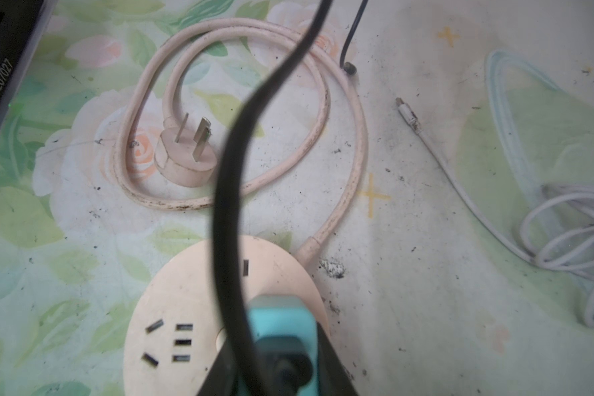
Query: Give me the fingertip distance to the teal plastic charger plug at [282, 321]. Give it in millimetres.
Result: 23 mm
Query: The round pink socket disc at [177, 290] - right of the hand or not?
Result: No
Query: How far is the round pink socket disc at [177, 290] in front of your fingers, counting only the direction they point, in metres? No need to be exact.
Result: 0.02 m
